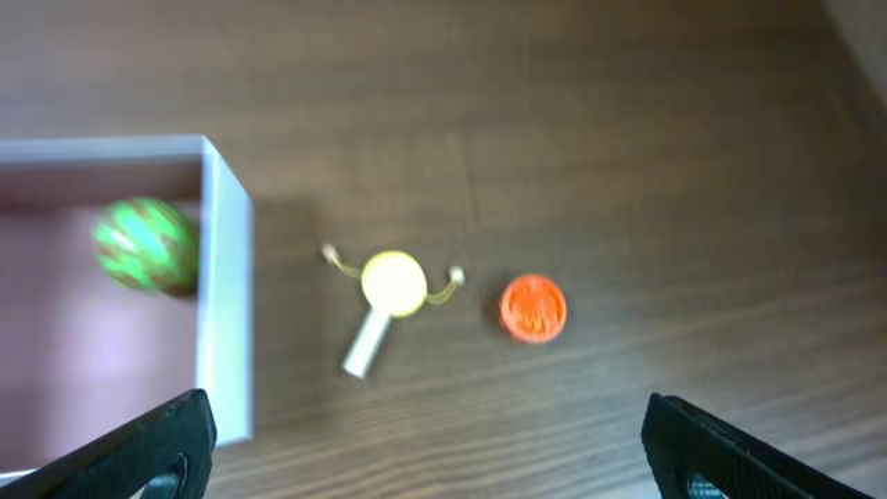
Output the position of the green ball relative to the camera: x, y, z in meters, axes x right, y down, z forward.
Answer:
(-0.195, -0.010, 0.297)
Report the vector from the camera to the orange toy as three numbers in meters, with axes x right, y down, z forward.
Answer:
(0.074, 0.044, 0.353)
